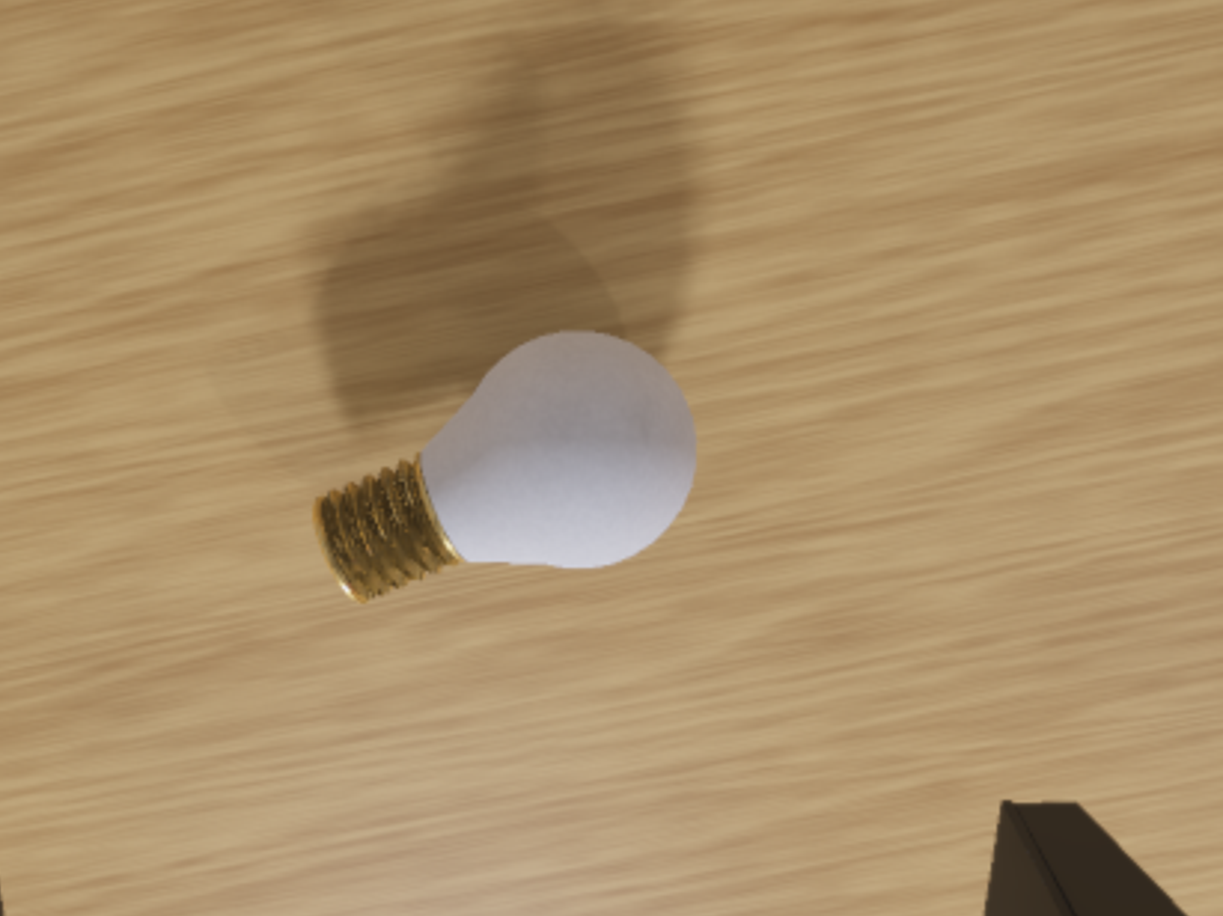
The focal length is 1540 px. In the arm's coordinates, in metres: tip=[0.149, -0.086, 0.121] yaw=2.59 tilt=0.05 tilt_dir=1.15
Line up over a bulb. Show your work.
Bulb: pixel (525, 471)
Going straight down, the gripper lands at: (493, 541)
Error right in the image ~ 0.004 m
Error up in the image ~ 0.021 m
Image right, in the arm's axes = (cos(yaw), sin(yaw)) = (cos(2.59), sin(2.59)) = (-0.852, 0.524)
Image up, in the arm's axes = (-sin(yaw), cos(yaw)) = (-0.524, -0.852)
Move = error right * image right + error up * image up = 0.004 * (-0.852, 0.524) + 0.021 * (-0.524, -0.852) = (-0.014, -0.016) m
Goal = tip + move = (0.149, -0.086) + (-0.014, -0.016) = (0.135, -0.102) m
Length of the move = sqrt((-0.014)**2 + (-0.016)**2) = 0.021 m
Lined up to begin with (within 0.02 m)? 0.021 >= 0.02, so no
